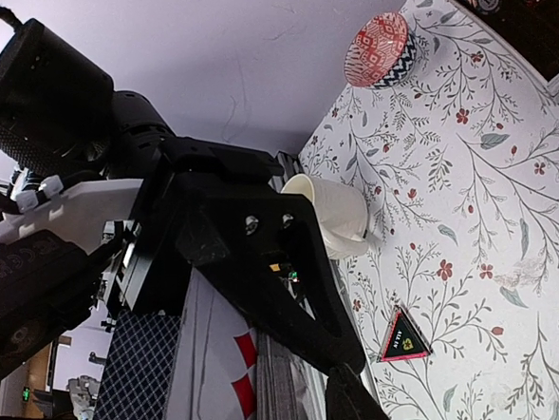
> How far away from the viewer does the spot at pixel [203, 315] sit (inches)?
3.6 in
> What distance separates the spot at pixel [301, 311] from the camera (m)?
0.107 m
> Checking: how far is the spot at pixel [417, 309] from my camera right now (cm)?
30.1 cm
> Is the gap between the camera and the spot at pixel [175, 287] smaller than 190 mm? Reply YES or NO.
YES
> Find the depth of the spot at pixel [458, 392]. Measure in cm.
23.0 cm
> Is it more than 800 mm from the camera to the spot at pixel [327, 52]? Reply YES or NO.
NO
